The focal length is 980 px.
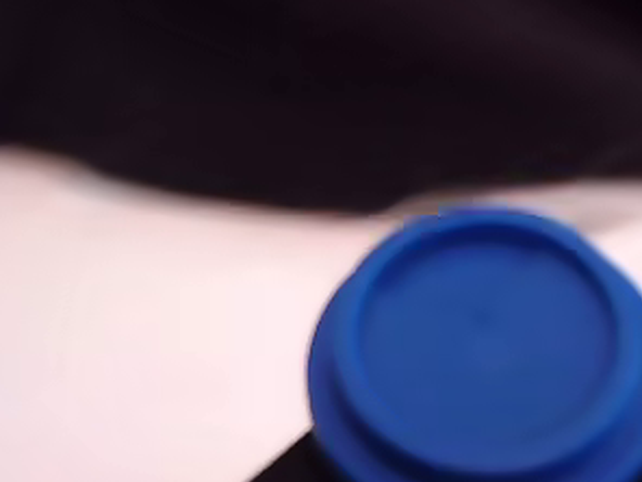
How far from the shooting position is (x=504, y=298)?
3.52 inches

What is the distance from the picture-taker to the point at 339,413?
87mm

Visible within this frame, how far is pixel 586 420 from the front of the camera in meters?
0.079

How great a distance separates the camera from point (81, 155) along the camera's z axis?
0.948ft

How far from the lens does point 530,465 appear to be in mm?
78

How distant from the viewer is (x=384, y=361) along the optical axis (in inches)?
3.45

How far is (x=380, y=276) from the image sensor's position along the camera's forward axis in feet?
0.300

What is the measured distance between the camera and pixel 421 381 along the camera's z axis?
0.282 feet

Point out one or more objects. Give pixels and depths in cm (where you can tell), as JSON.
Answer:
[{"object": "white cloth", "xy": [27, 374]}, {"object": "blue coffee capsule", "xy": [489, 374], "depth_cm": 8.5}]
